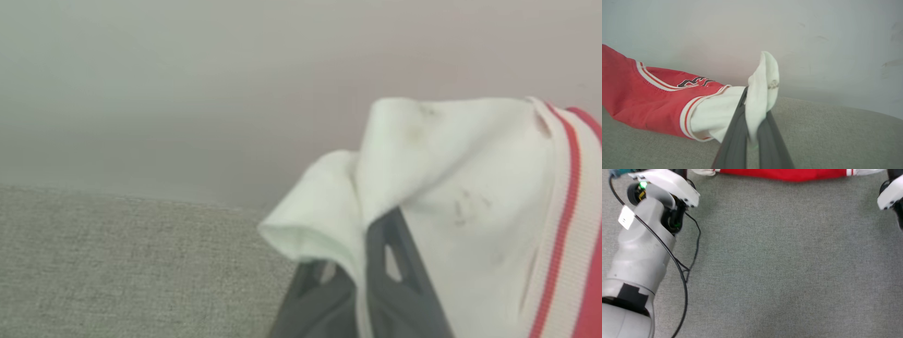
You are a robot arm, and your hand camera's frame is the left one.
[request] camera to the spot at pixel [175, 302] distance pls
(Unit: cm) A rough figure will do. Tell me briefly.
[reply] From the viewpoint of this photo, the spot at pixel [175, 302] is 20 centimeters away.
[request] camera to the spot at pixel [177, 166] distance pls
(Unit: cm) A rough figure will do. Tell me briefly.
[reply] From the viewpoint of this photo, the spot at pixel [177, 166] is 40 centimeters away.
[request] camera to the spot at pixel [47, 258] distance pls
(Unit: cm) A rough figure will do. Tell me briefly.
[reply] From the viewpoint of this photo, the spot at pixel [47, 258] is 21 centimeters away.
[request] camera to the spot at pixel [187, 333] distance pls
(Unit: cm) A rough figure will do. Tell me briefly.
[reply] From the viewpoint of this photo, the spot at pixel [187, 333] is 19 centimeters away.
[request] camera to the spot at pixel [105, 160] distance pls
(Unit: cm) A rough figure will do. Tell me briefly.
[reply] From the viewpoint of this photo, the spot at pixel [105, 160] is 39 centimeters away.
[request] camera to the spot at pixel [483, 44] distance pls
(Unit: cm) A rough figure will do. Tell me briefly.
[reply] From the viewpoint of this photo, the spot at pixel [483, 44] is 35 centimeters away.
